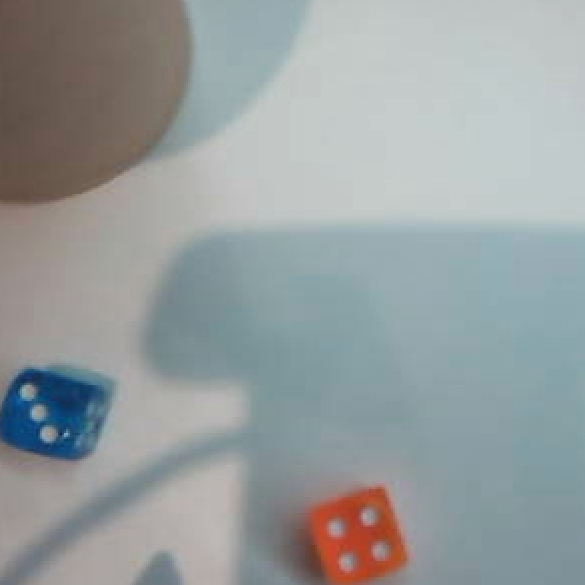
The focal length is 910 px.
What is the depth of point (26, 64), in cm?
10.2
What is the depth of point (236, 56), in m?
0.158
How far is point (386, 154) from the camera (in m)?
0.154
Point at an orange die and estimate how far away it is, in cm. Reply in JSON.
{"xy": [358, 538], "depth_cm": 13.2}
